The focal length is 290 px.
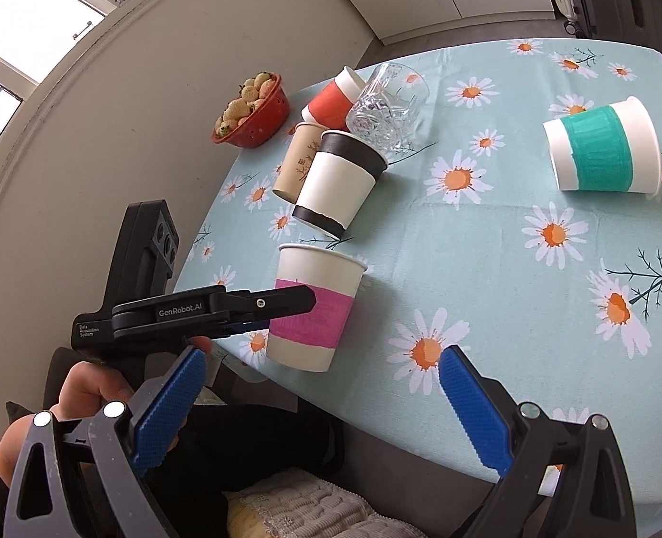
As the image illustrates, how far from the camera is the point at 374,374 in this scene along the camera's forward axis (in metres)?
0.219

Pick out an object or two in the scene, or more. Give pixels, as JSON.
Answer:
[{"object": "cut glass", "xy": [387, 105]}]

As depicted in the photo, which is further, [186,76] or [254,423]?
[186,76]

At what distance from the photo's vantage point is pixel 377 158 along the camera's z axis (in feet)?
0.858

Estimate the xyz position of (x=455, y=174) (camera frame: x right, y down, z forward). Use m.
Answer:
(0.117, -0.088, 0.247)

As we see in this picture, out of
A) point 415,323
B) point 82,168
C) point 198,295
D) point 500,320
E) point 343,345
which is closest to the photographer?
point 198,295

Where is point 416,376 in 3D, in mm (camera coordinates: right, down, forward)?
(63, 79, 199)

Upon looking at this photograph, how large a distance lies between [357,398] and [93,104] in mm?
853

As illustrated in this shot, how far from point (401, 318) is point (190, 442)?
329 millimetres

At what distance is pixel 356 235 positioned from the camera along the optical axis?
289mm

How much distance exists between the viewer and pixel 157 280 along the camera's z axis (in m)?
0.195

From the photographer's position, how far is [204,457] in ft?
1.047

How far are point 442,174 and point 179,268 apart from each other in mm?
740

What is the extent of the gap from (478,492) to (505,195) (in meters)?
0.557

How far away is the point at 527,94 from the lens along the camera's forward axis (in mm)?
222

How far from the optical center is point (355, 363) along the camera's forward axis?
0.233 meters

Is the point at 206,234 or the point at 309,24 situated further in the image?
the point at 309,24

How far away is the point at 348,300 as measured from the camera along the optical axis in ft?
0.720
